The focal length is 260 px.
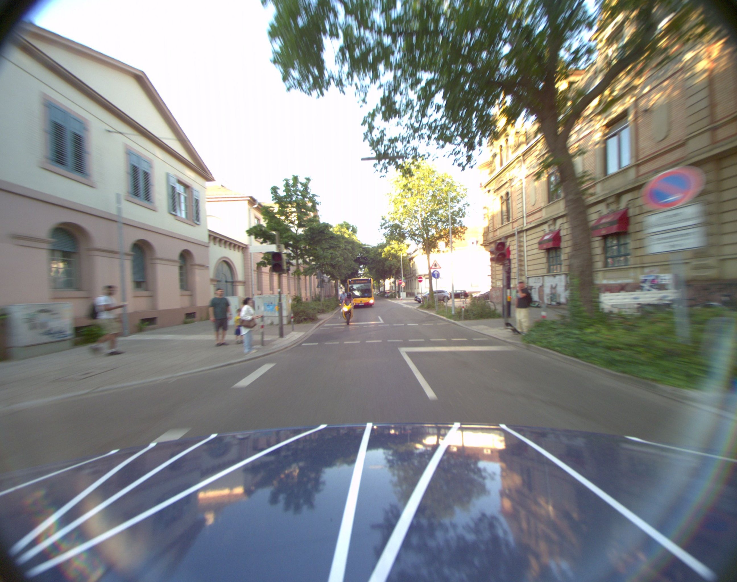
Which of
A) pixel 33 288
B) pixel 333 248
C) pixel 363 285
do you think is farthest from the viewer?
pixel 363 285

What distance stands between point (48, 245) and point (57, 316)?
6.94ft

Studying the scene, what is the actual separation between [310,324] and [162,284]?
701 centimetres

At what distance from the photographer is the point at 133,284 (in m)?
11.0

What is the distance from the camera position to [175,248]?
12823 mm

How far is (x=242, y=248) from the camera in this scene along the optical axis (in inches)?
817

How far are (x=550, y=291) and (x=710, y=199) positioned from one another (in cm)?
744

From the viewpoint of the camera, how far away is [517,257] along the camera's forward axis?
17134 millimetres

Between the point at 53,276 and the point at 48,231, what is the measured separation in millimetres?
1535

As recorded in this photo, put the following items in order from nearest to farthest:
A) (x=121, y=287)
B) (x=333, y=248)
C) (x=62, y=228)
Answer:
(x=62, y=228)
(x=121, y=287)
(x=333, y=248)

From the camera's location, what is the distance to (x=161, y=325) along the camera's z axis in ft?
38.3

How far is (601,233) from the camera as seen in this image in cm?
1099

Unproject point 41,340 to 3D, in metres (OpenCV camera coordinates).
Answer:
(-8.96, 1.28, 7.06)

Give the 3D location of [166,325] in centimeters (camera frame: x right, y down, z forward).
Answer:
(-944, 145, 1202)

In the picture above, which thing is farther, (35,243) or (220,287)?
(220,287)

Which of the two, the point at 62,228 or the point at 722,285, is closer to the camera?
the point at 722,285

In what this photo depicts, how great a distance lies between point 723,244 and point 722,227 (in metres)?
0.51

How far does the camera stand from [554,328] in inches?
269

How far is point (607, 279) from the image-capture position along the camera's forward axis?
1133 cm

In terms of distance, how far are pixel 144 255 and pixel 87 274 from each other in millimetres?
2674

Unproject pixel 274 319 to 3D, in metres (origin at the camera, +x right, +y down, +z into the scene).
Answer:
(-4.77, 1.26, 12.88)

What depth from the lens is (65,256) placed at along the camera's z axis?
382 inches

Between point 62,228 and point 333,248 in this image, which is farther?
point 333,248
